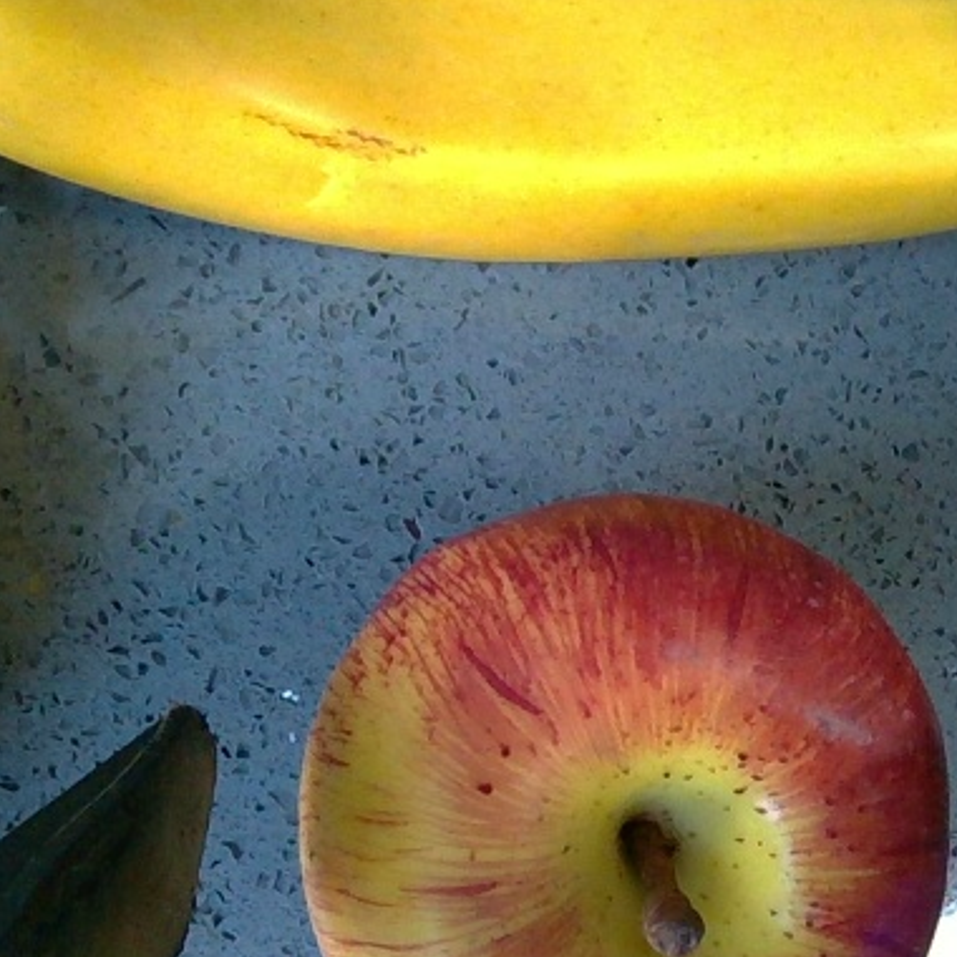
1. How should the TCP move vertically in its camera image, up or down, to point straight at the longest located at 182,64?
Move up in the image.
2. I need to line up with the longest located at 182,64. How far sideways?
From here, 2.0 in left.
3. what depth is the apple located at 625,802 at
Depth: 3.9 in.
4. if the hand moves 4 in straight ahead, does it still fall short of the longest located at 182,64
no
